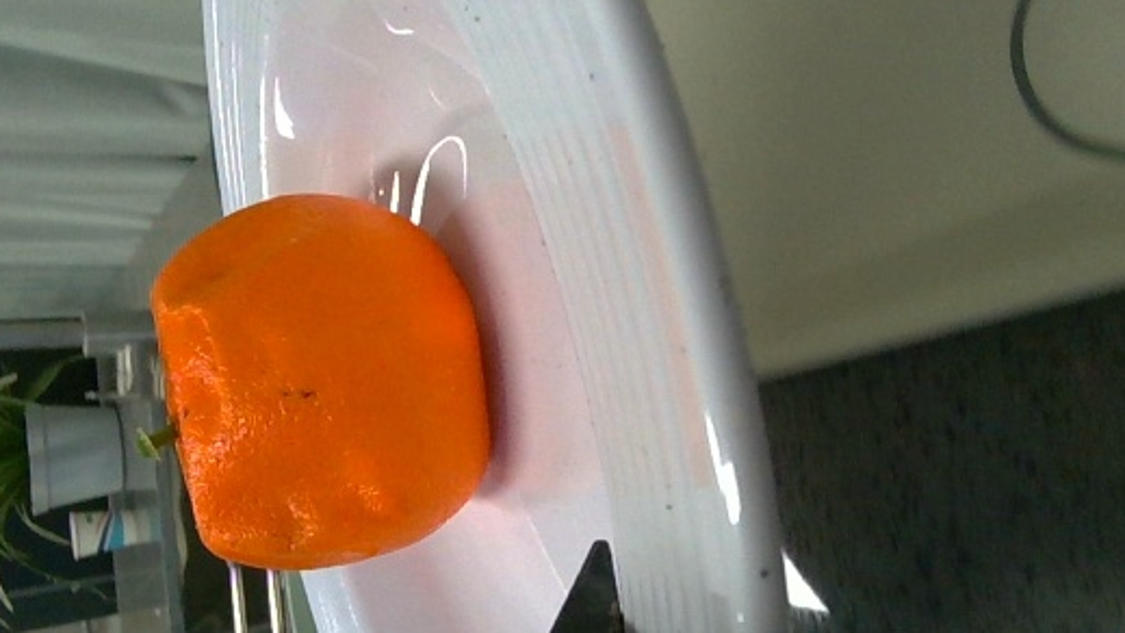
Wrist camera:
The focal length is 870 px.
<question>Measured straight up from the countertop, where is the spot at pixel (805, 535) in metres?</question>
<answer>approximately 0.00 m</answer>
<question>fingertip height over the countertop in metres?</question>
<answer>approximately 0.09 m</answer>
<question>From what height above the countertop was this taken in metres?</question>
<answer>approximately 0.15 m</answer>
